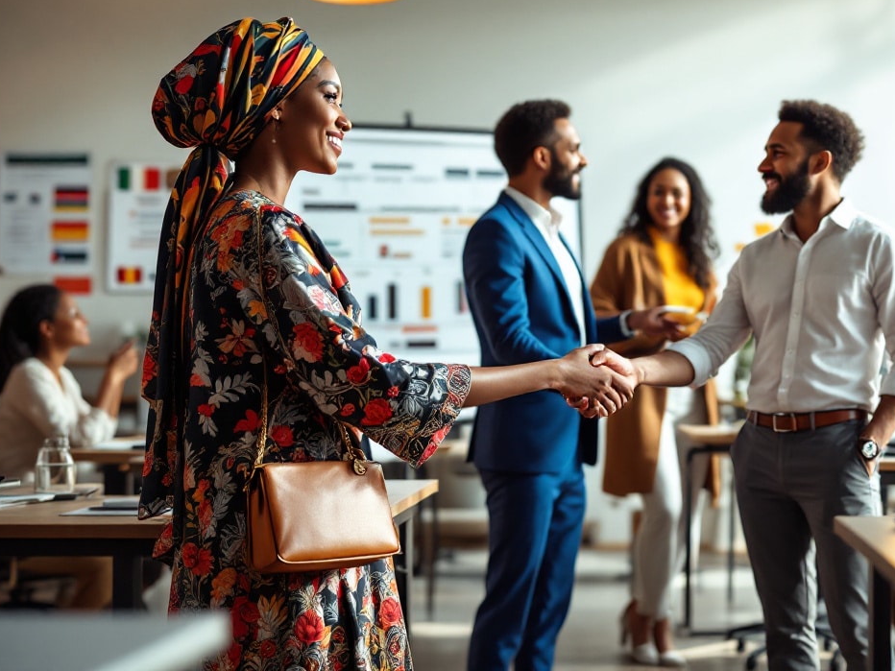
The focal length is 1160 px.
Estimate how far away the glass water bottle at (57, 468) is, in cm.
289.1
